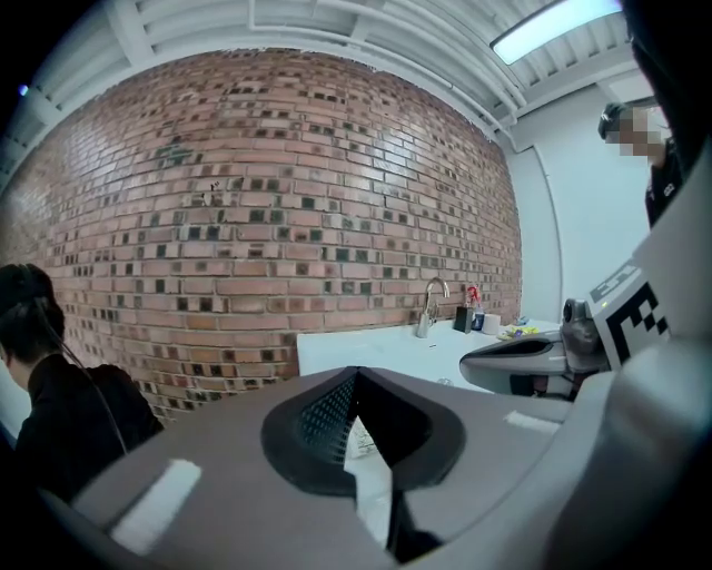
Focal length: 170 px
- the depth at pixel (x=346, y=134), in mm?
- Around 595mm.
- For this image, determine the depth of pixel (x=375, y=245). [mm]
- Around 654mm.
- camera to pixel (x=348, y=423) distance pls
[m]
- Around 0.088m.
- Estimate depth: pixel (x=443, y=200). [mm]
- Around 784mm.
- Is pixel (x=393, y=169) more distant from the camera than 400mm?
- Yep.
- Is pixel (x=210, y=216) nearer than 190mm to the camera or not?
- Nope.
